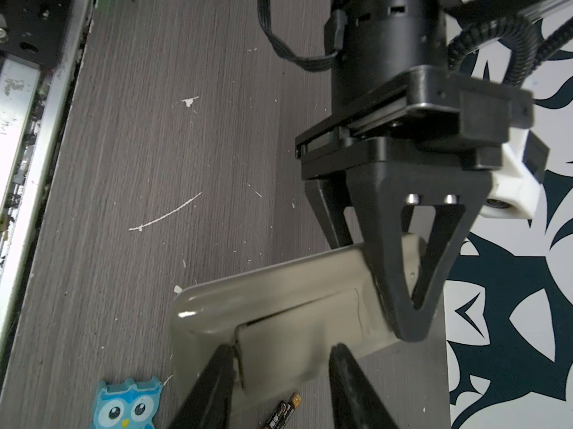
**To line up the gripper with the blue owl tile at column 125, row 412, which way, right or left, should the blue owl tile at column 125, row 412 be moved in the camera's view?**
right

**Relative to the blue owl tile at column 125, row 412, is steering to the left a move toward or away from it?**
toward

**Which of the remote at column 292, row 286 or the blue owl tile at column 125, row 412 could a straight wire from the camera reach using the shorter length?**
the remote

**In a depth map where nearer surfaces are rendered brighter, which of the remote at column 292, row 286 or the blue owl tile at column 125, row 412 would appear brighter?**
the remote

